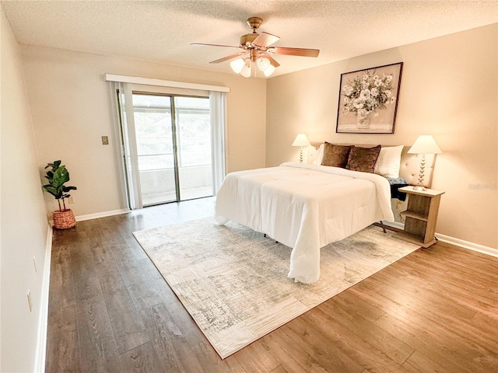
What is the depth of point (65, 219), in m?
3.438
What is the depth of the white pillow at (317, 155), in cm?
413.9
